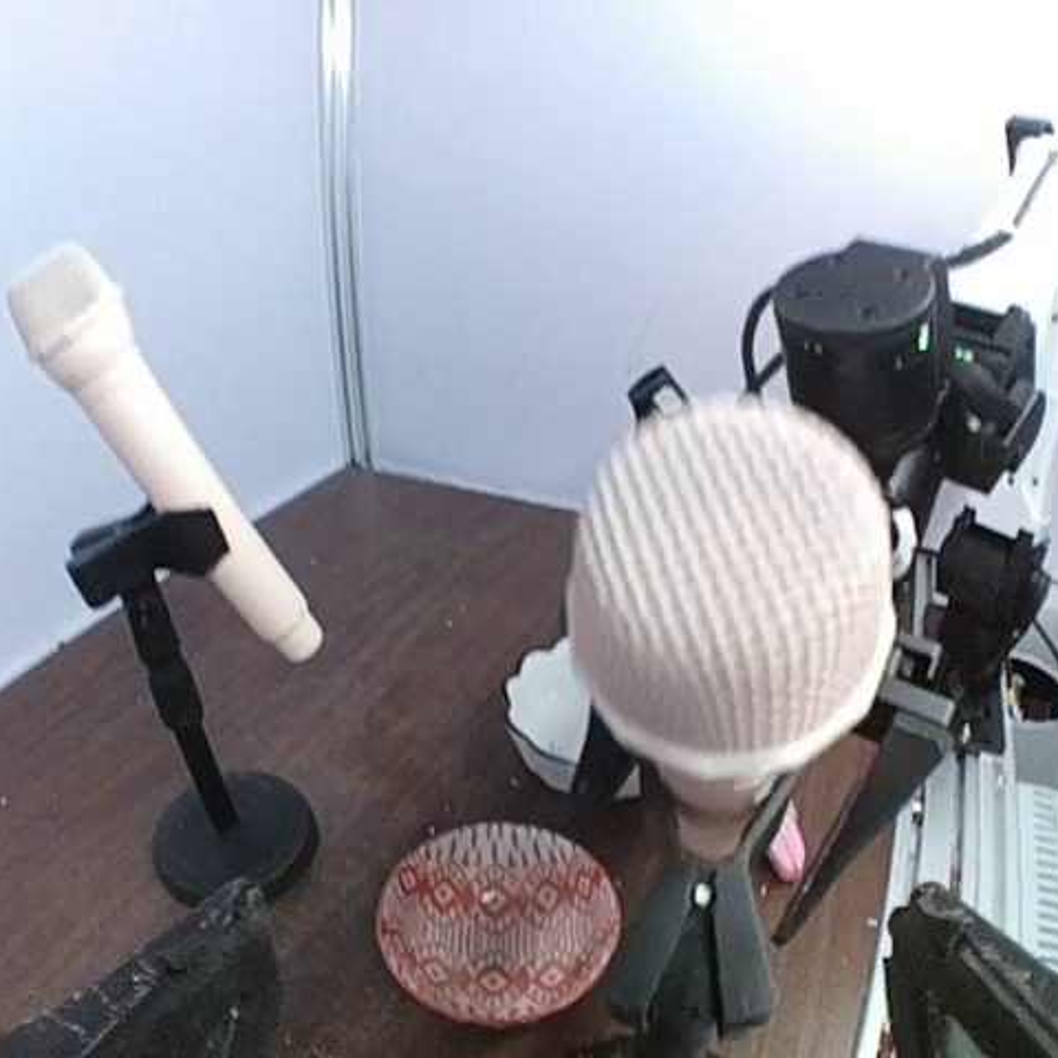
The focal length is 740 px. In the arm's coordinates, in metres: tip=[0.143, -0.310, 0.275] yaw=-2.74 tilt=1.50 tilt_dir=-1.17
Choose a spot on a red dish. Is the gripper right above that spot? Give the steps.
Red dish: pixel (499, 918)
Going straight down, the gripper lands: below the picture
Offset right in the picture: about -0.044 m
Offset up in the picture: about 0.173 m
Picture right, in the arm's axes = (cos(yaw), sin(yaw)) = (cos(-2.74), sin(-2.74)) = (-0.920, -0.391)
Picture up, in the arm's axes = (-sin(yaw), cos(yaw)) = (0.391, -0.920)
Move = offset right * picture right + offset up * picture up = -0.044 * (-0.920, -0.391) + 0.173 * (0.391, -0.920) = (0.108, -0.142) m
Goal = tip + move = (0.143, -0.310) + (0.108, -0.142) = (0.251, -0.452) m
Length of the move = sqrt(0.108^2 + (-0.142)^2) = 0.178 m
Lined up (within 0.02 m)? 0.178 >= 0.02, so no
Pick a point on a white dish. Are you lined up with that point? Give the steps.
White dish: pixel (554, 708)
Going straight down, the gripper lands: below the picture
Offset right in the picture: about -0.019 m
Offset up in the picture: about 0.344 m
Picture right, in the arm's axes = (cos(yaw), sin(yaw)) = (cos(-2.74), sin(-2.74)) = (-0.920, -0.391)
Picture up, in the arm's axes = (-sin(yaw), cos(yaw)) = (0.391, -0.920)
Move = offset right * picture right + offset up * picture up = -0.019 * (-0.920, -0.391) + 0.344 * (0.391, -0.920) = (0.152, -0.309) m
Goal = tip + move = (0.143, -0.310) + (0.152, -0.309) = (0.295, -0.619) m
Length of the move = sqrt(0.152^2 + (-0.309)^2) = 0.344 m
Lined up (within 0.02 m)? 0.344 >= 0.02, so no
